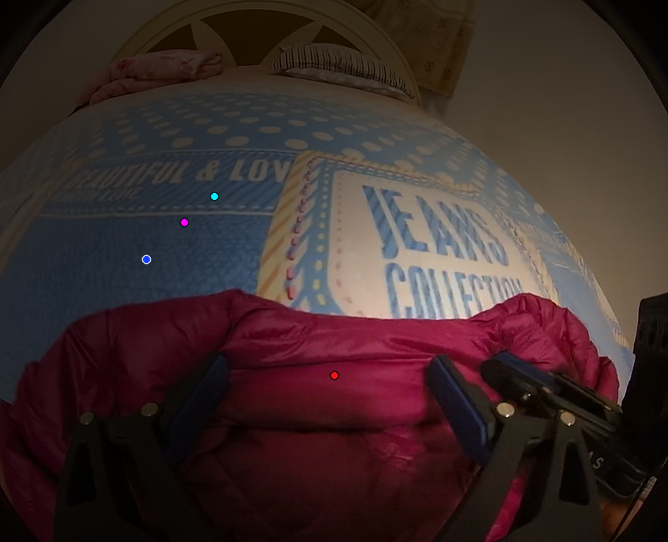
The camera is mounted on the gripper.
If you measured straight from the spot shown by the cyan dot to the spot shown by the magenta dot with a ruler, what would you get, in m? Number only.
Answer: 0.040
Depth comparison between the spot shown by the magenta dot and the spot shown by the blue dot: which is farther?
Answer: spot shown by the magenta dot
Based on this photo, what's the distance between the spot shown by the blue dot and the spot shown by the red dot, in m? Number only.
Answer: 0.144
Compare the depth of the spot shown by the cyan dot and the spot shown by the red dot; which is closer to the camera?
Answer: spot shown by the red dot
